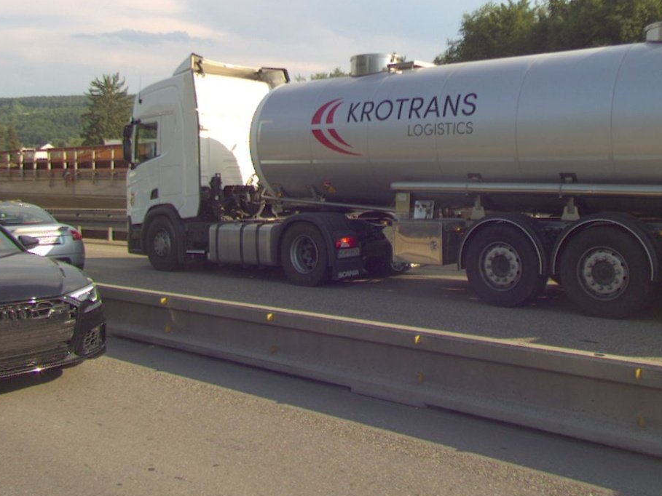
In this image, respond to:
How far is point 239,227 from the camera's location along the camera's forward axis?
12483 mm

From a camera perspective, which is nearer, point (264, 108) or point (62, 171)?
point (264, 108)

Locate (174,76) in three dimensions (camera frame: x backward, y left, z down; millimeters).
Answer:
(-13677, 2981, -3158)

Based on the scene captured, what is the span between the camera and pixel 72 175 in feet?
117

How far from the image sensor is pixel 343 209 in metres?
12.2

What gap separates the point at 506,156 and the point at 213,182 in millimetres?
6354

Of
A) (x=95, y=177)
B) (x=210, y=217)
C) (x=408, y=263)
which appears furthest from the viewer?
(x=95, y=177)

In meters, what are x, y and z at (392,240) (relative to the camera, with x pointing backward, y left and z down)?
(-10.26, -0.86, -0.10)

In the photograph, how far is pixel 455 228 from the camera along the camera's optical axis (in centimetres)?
988

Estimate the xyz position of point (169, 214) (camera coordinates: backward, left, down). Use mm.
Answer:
(-13584, 3008, -610)

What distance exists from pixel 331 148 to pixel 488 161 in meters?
2.70

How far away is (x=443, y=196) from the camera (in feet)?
32.9

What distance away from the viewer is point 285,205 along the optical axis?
12336mm

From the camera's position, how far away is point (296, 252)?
1150 centimetres

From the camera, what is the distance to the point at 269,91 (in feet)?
40.6

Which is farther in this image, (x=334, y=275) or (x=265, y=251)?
(x=265, y=251)

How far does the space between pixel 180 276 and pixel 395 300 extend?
4.99m

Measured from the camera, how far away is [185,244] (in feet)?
43.4

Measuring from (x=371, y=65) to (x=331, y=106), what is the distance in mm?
913

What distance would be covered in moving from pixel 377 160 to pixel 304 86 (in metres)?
2.27

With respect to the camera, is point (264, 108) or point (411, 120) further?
point (264, 108)

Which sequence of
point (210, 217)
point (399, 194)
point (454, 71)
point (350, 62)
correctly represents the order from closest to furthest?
point (454, 71) → point (399, 194) → point (350, 62) → point (210, 217)

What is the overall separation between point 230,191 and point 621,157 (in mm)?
8562
